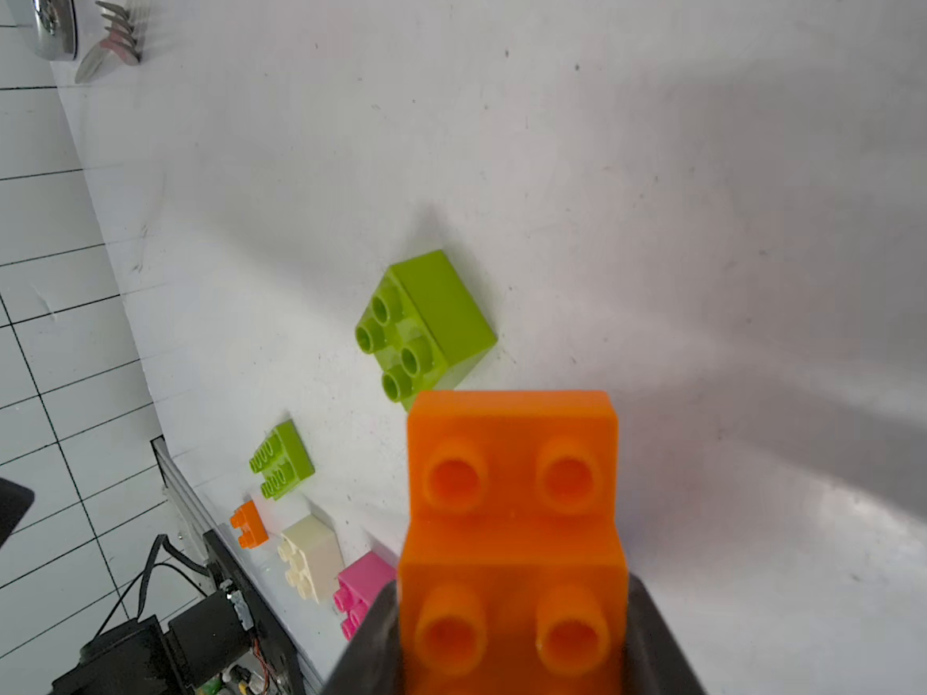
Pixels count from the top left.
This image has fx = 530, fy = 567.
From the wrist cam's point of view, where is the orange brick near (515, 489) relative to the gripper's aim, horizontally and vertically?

left 0.0 centimeters, up 2.6 centimeters

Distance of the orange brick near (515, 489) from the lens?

8.4 centimeters

